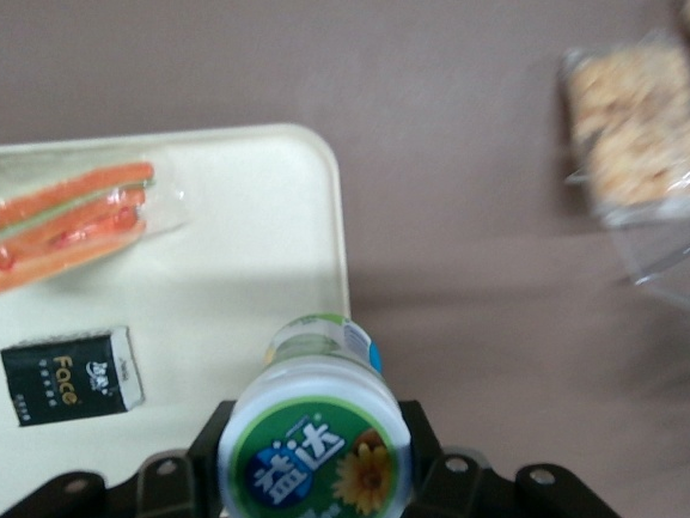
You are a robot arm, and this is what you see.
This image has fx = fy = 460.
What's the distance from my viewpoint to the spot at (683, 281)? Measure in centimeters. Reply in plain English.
Seen from the camera, the spot at (683, 281) lies at a depth of 31.4 cm.
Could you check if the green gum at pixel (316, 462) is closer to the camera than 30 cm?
yep
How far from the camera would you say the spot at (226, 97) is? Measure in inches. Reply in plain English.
The spot at (226, 97) is at a depth of 11.8 in.
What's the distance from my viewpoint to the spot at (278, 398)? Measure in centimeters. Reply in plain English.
Seen from the camera, the spot at (278, 398) lies at a depth of 12.2 cm.
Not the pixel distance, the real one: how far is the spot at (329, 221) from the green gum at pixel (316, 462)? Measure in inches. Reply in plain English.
The distance of the spot at (329, 221) from the green gum at pixel (316, 462) is about 7.9 in.
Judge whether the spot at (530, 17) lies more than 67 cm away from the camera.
nope
